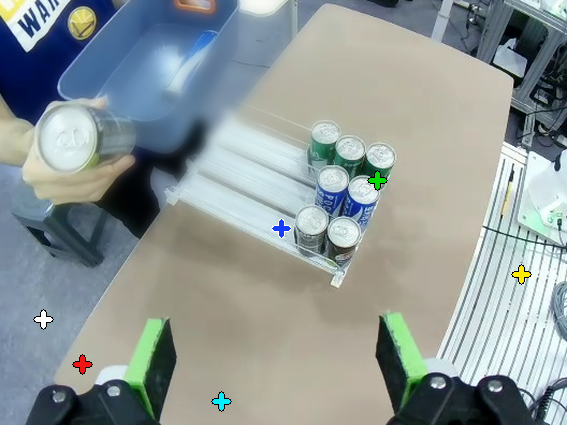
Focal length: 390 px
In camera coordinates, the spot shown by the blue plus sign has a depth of 72.7 cm.
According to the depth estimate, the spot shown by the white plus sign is 149.8 cm from the camera.
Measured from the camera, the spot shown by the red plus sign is 62.3 cm away.
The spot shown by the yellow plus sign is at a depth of 81.5 cm.
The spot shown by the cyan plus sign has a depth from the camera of 60.2 cm.
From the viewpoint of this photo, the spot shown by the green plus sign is 65.9 cm away.
